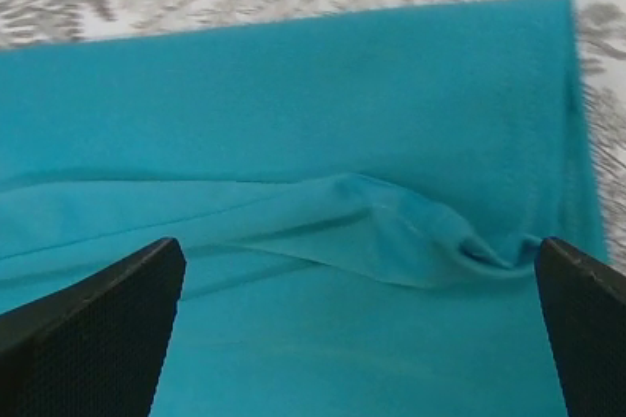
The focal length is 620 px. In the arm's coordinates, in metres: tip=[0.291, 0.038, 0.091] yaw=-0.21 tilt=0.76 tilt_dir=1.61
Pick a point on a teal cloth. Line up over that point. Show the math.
Teal cloth: at (360, 175)
Where the gripper would land: (409, 196)
Error right in the image ≈ -0.018 m
Error up in the image ≈ 0.006 m
Image right, in the arm's axes = (cos(yaw), sin(yaw)) = (cos(-0.21), sin(-0.21)) = (0.978, -0.208)
Image up, in the arm's axes = (-sin(yaw), cos(yaw)) = (0.208, 0.978)
Move = error right × image right + error up × image up = -0.018 × (0.978, -0.208) + 0.006 × (0.208, 0.978) = (-0.016, 0.010) m
New position = tip + move = (0.291, 0.038) + (-0.016, 0.010) = (0.275, 0.048) m
Distance to move = √((-0.016)² + 0.010²) = 0.019 m
Lined up already (within 0.02 m)? 0.019 < 0.02, so yes
